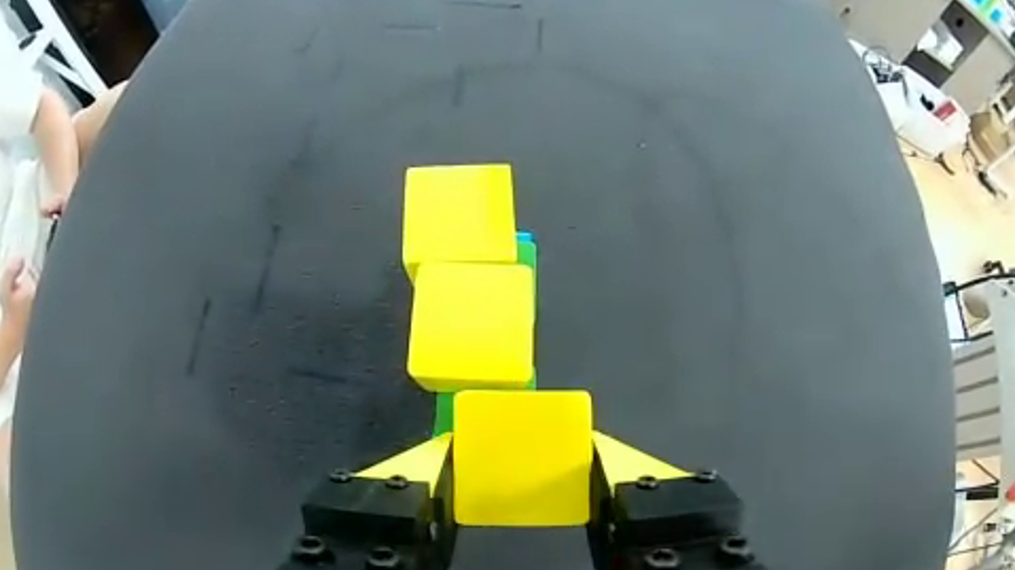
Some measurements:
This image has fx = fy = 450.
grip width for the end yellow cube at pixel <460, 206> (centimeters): 3.1
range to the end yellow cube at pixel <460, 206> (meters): 0.123
